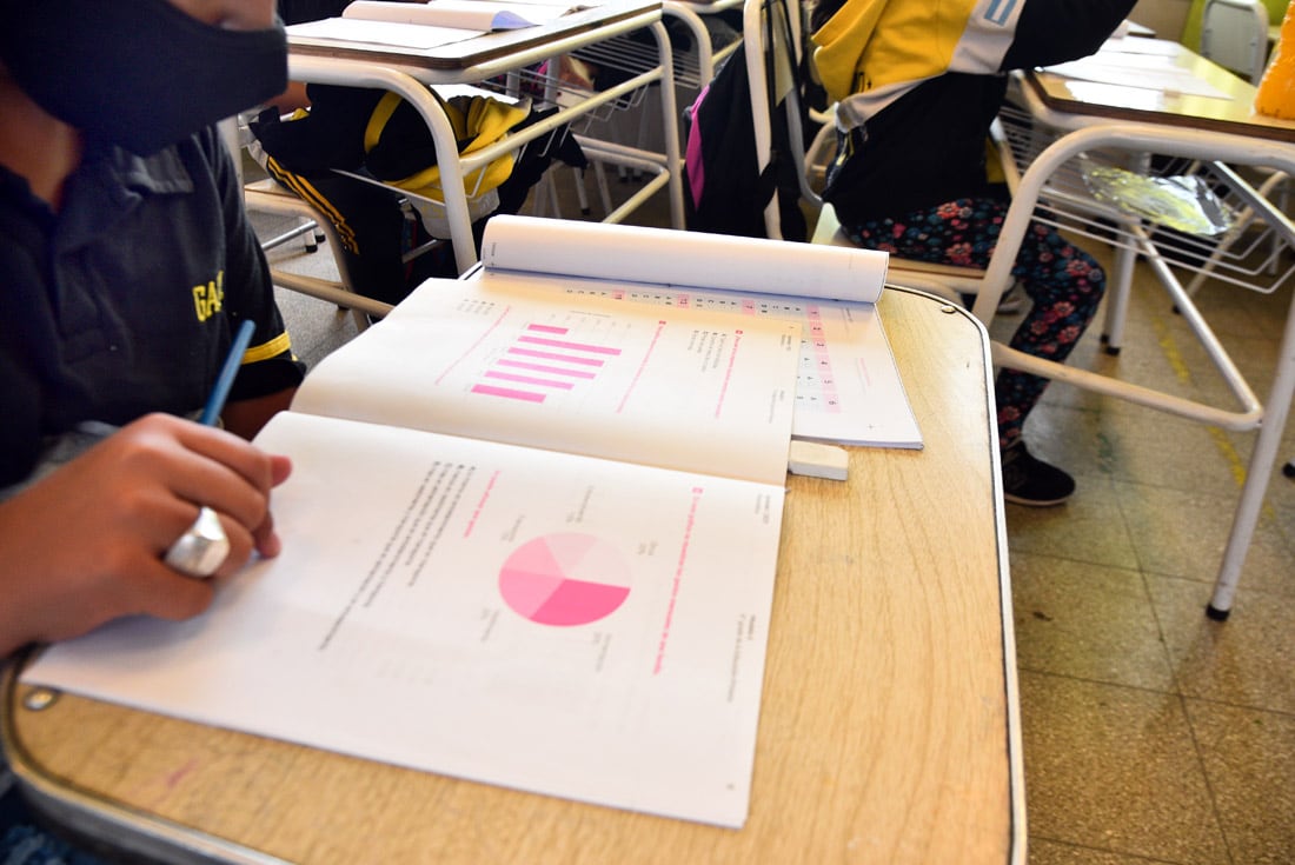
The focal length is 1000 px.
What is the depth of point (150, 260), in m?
0.57
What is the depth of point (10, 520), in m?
0.41
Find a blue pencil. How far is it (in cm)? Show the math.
Pixel: (227, 376)
Edges: (205, 425), (250, 321)
Size in pixels = √((250 − 205)² + (425 − 321)²) = 113 px
Real size ≈ 5.5 cm
Depth = focal length × real size ÷ size in pixels = 1000 × 5.5 ÷ 113 = 48.7 cm
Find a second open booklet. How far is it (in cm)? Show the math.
Pixel: (503, 553)
Edges: (24, 676), (781, 468)
Size in pixels = √((781 − 24)² + (676 − 468)²) = 785 px
Real size ≈ 35.5 cm
Depth = focal length × real size ÷ size in pixels = 1000 × 35.5 ÷ 785 = 45.2 cm
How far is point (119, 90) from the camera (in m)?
0.48
